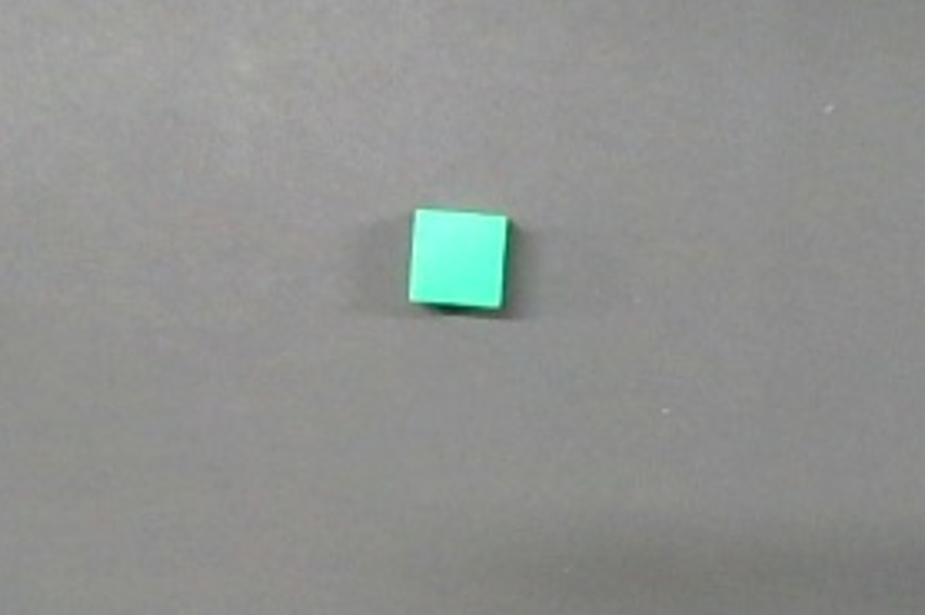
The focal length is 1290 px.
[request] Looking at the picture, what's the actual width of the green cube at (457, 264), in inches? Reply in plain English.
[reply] The green cube at (457, 264) is roughly 1.5 inches across.
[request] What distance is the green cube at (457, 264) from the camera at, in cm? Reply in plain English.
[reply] From the viewpoint of this photo, the green cube at (457, 264) is 49.8 centimeters away.
